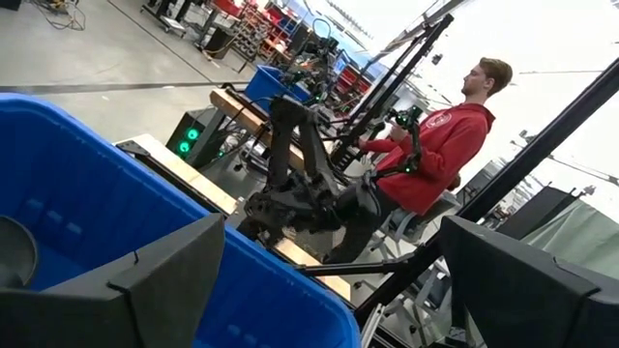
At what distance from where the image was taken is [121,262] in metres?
0.069

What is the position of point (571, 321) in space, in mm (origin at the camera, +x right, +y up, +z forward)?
(51, -28, 60)

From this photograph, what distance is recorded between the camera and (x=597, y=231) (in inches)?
93.90

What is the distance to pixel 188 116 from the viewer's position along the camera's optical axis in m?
2.234

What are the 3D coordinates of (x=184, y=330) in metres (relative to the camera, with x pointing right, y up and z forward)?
(-0.032, -0.039, 0.079)

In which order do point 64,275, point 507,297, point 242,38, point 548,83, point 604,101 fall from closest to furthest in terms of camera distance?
point 507,297 → point 64,275 → point 604,101 → point 548,83 → point 242,38

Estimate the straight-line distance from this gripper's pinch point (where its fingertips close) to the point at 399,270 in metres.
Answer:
0.704

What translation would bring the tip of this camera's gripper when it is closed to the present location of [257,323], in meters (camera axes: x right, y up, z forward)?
(-0.096, -0.215, 0.388)

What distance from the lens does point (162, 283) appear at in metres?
0.069

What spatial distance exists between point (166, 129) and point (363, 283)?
90.46 inches

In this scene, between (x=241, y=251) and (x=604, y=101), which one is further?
(x=604, y=101)

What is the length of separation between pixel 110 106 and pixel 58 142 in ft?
8.427

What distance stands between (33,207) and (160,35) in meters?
5.538

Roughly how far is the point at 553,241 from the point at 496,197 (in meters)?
2.519

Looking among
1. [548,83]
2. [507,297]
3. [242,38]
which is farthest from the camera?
[242,38]

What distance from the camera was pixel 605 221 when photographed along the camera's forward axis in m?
2.369

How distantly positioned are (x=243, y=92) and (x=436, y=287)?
2072 mm

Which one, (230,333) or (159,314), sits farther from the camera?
(230,333)

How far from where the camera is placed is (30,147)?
420mm

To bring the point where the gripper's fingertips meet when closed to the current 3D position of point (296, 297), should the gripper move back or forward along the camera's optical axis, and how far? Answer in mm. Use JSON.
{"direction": "forward", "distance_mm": 371}

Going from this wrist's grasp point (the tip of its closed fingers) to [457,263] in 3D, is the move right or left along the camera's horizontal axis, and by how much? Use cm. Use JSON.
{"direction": "right", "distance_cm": 3.5}

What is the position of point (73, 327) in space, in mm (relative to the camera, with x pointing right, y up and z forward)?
(-35, -22, 46)

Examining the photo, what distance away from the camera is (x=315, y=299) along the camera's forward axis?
1.577 feet

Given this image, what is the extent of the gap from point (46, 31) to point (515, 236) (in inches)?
184.46

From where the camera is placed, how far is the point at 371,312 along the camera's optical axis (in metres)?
0.784

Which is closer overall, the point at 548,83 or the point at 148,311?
the point at 148,311

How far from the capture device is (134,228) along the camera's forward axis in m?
0.456
